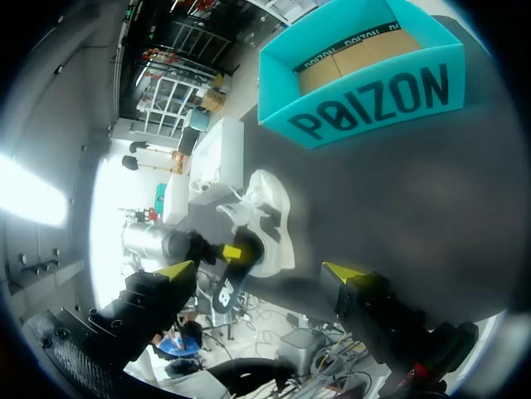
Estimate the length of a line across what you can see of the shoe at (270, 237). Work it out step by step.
Physical size: about 22.6 cm
Opposite edges: (246, 190), (286, 269)
Size in pixels = sqrt((286 - 246)^2 + (269 - 190)^2) = 89 px
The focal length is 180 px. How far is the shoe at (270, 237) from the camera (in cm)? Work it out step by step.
Depth = focal length * physical size / size in pixels = 180 * 22.6 / 89 = 45.7 cm
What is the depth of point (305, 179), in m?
0.414
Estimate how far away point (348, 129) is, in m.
0.295
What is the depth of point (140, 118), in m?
3.827
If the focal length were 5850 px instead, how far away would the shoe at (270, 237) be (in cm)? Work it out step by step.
Depth = focal length * physical size / size in pixels = 5850 * 22.6 / 89 = 1485.5 cm
